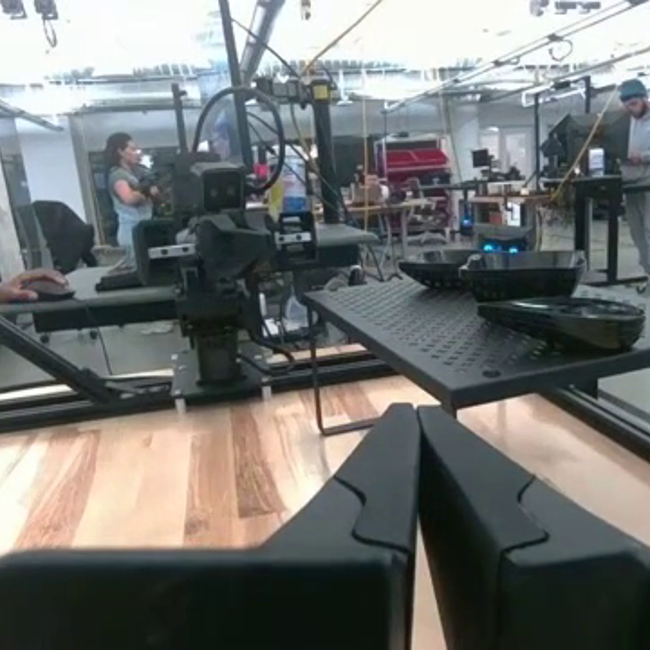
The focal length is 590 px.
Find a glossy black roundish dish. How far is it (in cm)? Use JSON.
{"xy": [537, 273], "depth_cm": 44.7}
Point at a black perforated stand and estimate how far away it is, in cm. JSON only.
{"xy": [473, 362], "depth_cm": 36.5}
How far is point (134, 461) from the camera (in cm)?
60.9
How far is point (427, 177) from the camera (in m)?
4.19
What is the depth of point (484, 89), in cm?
481.7
